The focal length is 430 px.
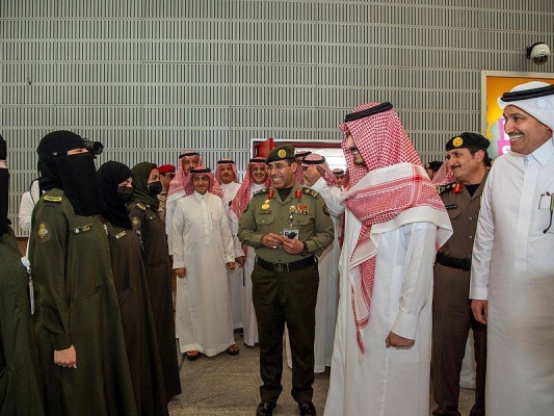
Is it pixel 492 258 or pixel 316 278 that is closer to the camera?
pixel 492 258

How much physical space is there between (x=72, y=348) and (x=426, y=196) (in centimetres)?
184

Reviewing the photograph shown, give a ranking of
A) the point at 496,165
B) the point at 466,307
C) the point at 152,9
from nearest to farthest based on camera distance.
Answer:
the point at 496,165
the point at 466,307
the point at 152,9

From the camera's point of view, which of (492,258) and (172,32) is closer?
(492,258)

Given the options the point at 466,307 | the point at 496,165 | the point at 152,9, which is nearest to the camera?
the point at 496,165

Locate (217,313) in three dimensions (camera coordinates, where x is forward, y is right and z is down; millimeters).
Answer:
(4534, -620, 1104)

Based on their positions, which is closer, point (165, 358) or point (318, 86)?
point (165, 358)

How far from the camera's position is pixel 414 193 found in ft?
6.86

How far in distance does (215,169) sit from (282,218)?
4.18 meters

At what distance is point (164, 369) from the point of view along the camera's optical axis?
329 centimetres

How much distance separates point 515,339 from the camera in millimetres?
2114

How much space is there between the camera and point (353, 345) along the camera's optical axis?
7.38 feet

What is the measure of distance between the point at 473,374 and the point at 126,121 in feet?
20.1

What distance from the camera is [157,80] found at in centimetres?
711

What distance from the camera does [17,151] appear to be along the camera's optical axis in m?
7.10

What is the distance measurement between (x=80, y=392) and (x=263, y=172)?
3.35m

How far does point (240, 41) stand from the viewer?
23.6 ft

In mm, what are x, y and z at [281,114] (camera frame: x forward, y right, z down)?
(7377, 69, -1579)

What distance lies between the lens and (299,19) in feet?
23.7

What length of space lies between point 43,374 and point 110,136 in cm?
569

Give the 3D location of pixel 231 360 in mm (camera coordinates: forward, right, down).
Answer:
(4396, -464, 1543)

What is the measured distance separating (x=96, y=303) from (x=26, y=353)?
57 centimetres

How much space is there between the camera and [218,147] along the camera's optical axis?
7251 mm
